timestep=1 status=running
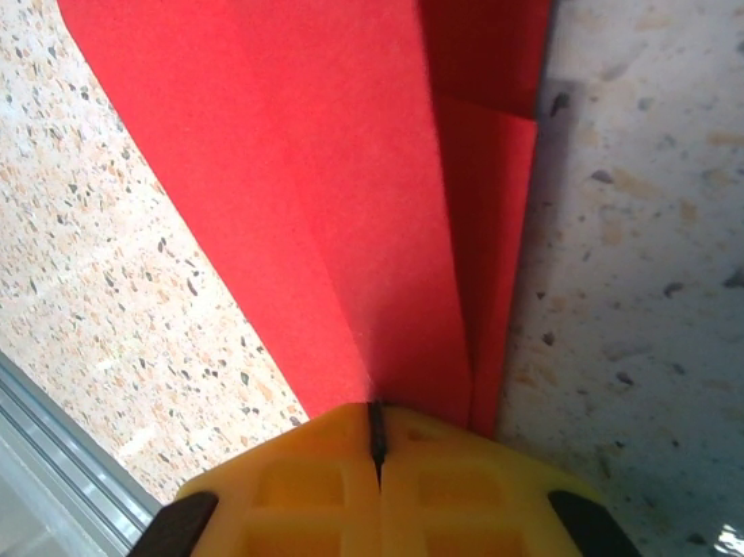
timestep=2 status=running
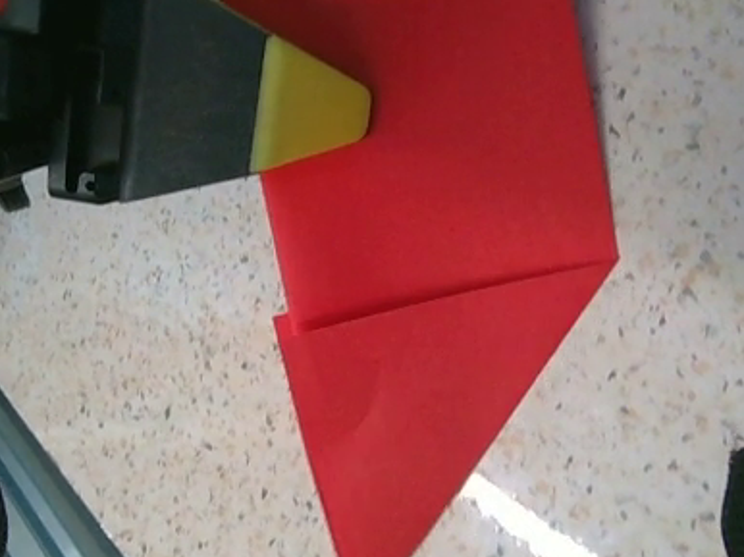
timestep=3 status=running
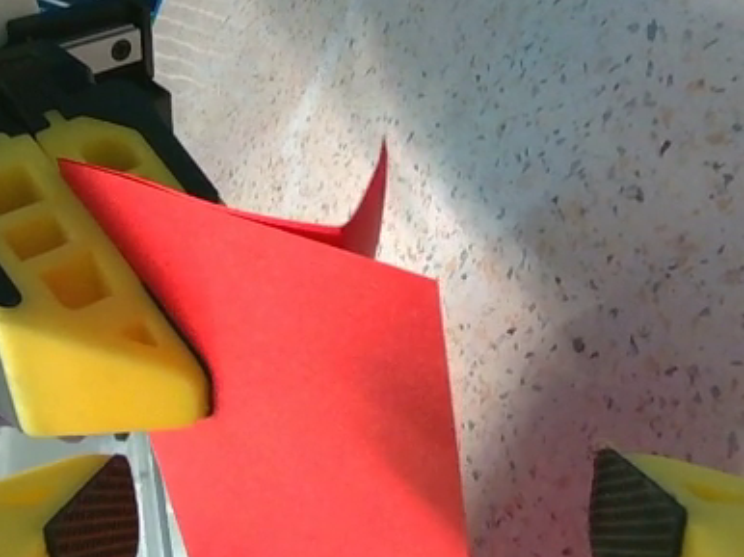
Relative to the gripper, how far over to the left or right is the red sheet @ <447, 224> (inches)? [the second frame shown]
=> 1.0 to the right
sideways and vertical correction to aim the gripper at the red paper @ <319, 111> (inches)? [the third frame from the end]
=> 0.3 to the left, 2.2 up
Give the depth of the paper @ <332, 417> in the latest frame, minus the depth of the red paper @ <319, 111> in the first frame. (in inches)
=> 1.8
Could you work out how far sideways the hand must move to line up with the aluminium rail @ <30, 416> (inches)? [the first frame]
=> 6.6 to the left
